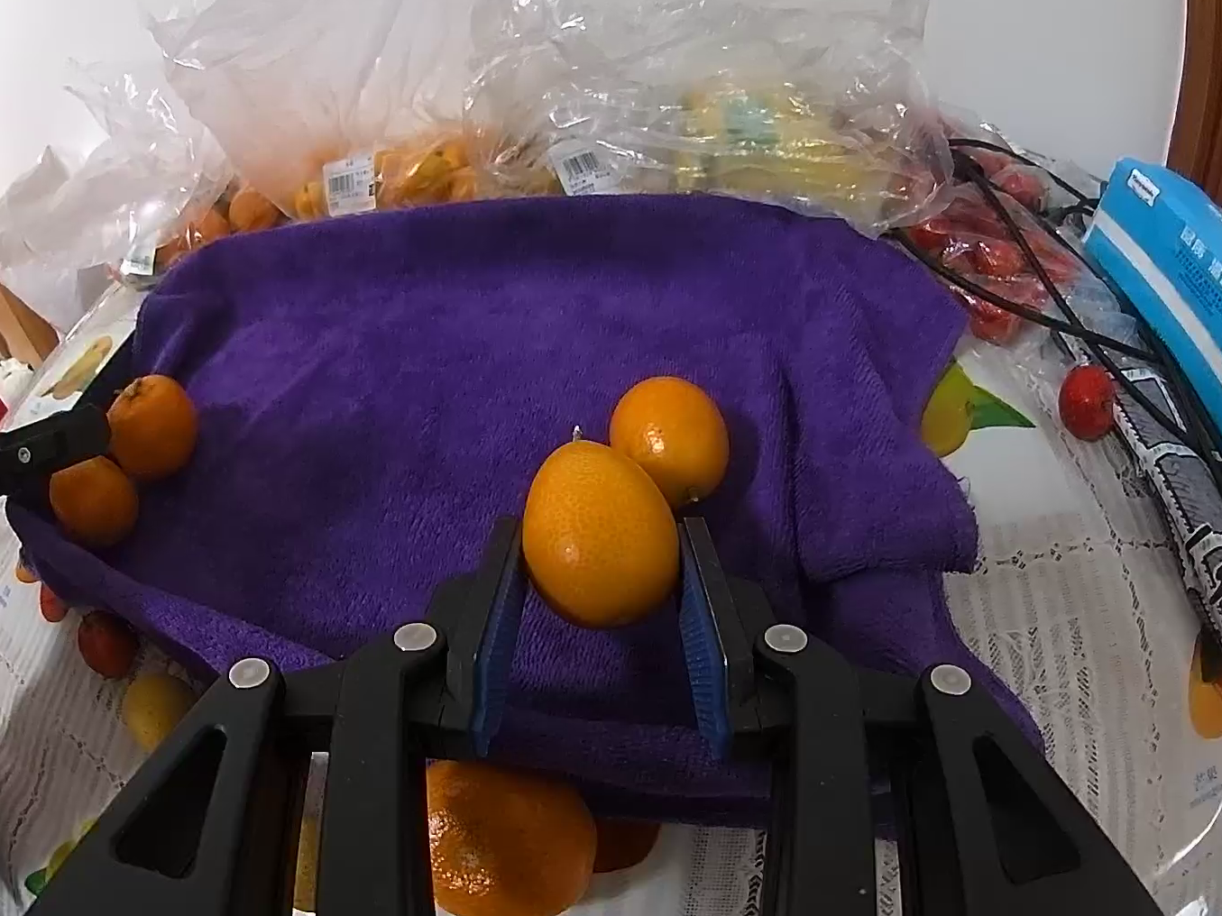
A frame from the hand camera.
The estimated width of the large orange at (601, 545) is 3.0 centimeters.
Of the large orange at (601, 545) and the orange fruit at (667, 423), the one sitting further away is the orange fruit.
